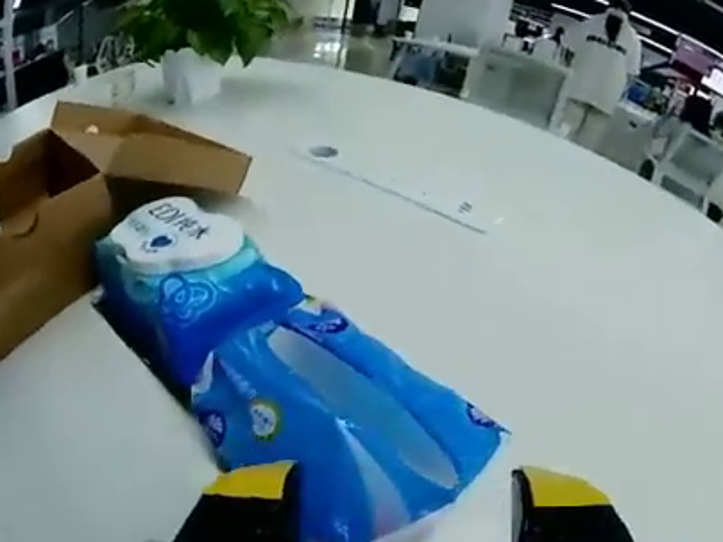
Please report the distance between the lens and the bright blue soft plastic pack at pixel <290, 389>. 0.153 metres
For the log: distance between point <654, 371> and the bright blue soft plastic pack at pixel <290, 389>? 0.295 metres
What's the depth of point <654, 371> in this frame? 0.243 metres
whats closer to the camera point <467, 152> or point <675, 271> Point <675, 271>
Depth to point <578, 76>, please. 1.934 metres
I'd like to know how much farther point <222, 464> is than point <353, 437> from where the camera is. 0.040 metres
